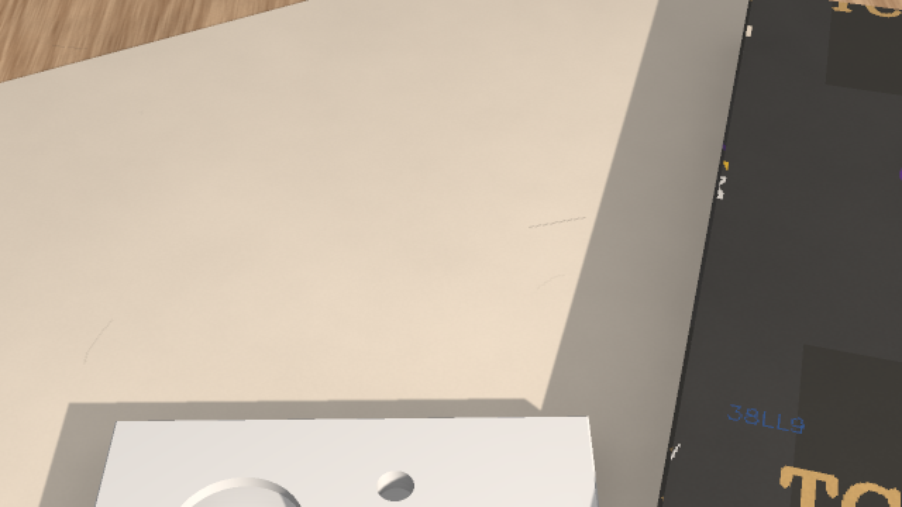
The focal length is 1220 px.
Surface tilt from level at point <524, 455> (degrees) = 0
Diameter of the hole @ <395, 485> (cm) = 0.8
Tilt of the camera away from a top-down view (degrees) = 48
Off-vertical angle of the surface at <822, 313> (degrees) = 90
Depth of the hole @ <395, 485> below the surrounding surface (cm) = 0.6
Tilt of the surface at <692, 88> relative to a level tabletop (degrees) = 0
